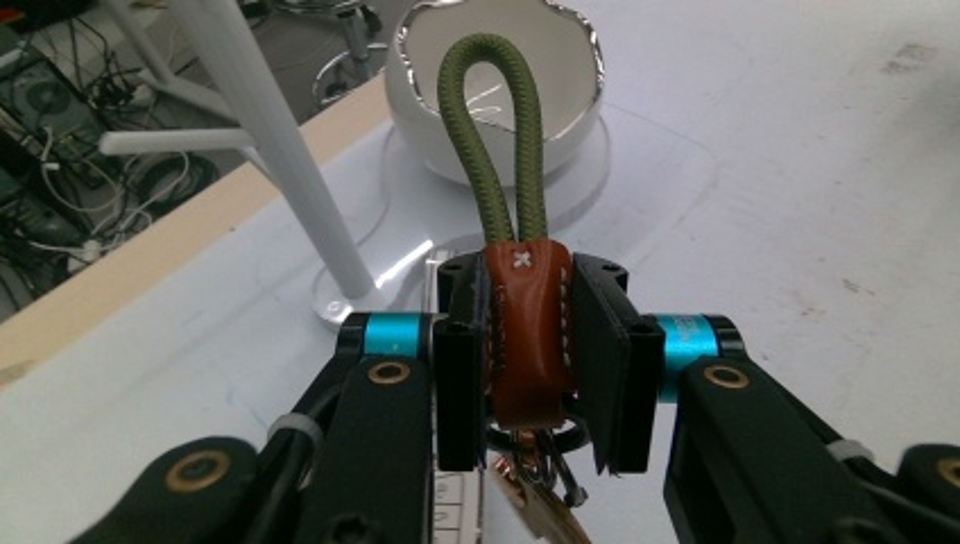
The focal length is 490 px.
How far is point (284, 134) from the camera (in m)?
0.196
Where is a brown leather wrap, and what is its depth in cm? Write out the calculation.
Pixel: (528, 266)
Edge pixels: (528, 243), (532, 427)
Size in the image = √((532 − 528)² + (427 − 243)²) = 184 px
Real size ≈ 3.5 cm
Distance from the camera = focal length × real size ÷ size in the image = 490 × 3.5 ÷ 184 = 9.3 cm
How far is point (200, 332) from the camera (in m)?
0.310
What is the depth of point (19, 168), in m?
1.165
